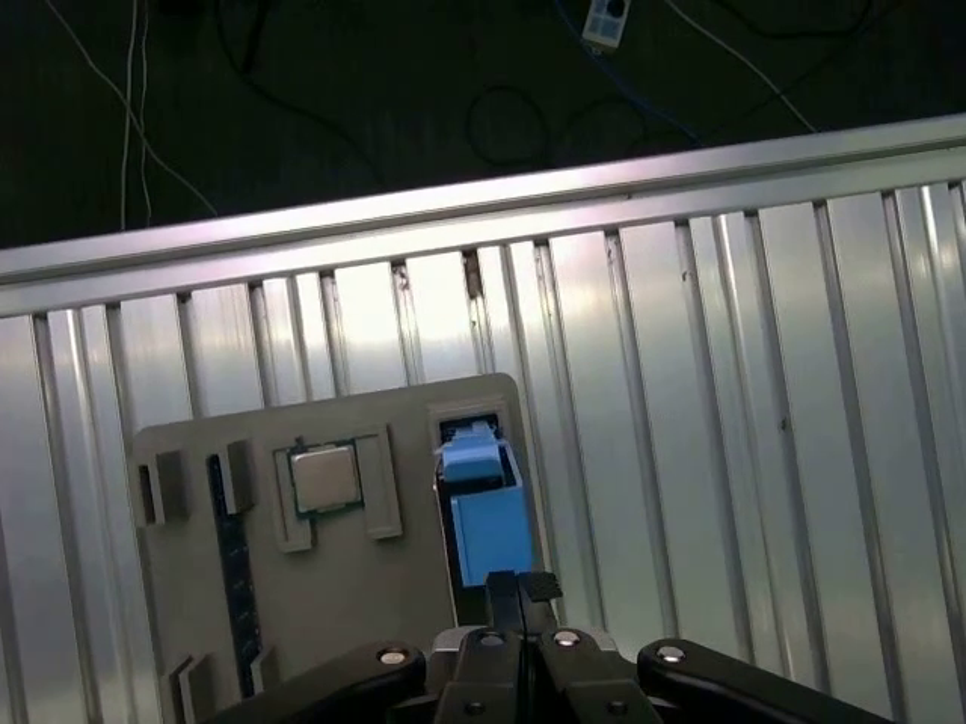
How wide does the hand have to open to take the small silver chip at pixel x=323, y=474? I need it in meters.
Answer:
0.032
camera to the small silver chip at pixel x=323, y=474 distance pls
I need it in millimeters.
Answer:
311
